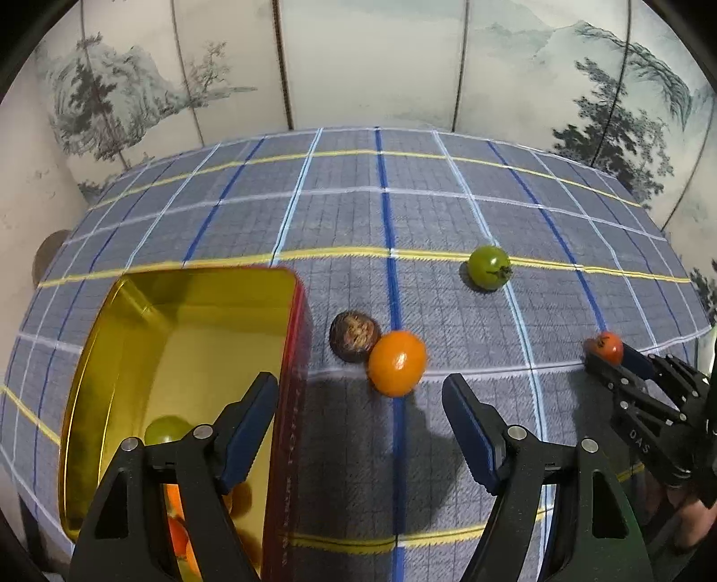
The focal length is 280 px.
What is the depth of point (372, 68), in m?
0.552
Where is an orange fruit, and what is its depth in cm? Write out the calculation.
Position in the image: (396, 363)
Endpoints: (376, 390), (417, 336)
Apparent size = sqrt((417 - 376)**2 + (390 - 336)**2) = 68 px
Actual size ~ 4.0 cm
Depth = focal length * actual size / apparent size = 280 * 4.0 / 68 = 16.5 cm
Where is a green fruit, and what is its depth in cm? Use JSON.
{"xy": [163, 428], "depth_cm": 12.1}
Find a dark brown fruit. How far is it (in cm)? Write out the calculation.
Position in the image: (353, 335)
Endpoints: (338, 358), (366, 313)
Apparent size = sqrt((366 - 338)**2 + (358 - 313)**2) = 53 px
Actual size ~ 3.5 cm
Depth = focal length * actual size / apparent size = 280 * 3.5 / 53 = 18.5 cm
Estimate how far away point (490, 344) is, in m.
0.188
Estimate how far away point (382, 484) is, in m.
0.137
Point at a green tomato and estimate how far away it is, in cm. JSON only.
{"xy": [490, 267], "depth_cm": 19.4}
